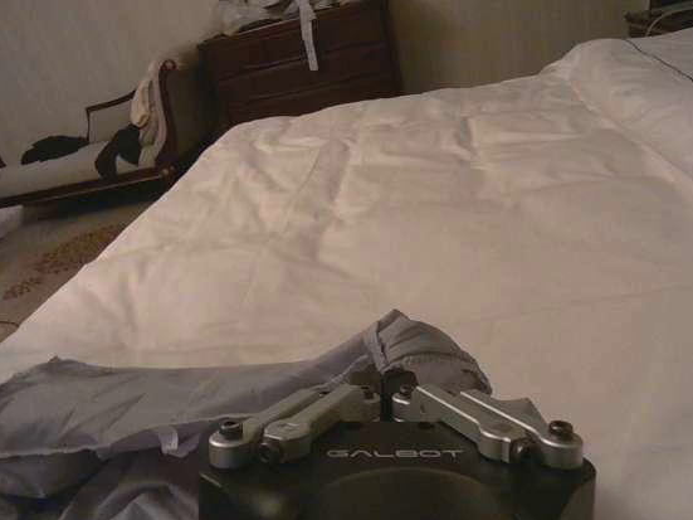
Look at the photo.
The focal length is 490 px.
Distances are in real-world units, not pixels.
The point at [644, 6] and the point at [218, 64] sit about 2.72 meters from each other.
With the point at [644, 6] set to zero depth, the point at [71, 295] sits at -2.27 meters.
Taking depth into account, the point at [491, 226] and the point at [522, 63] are 3.10 meters apart.
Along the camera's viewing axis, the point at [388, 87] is 3.02 meters out.
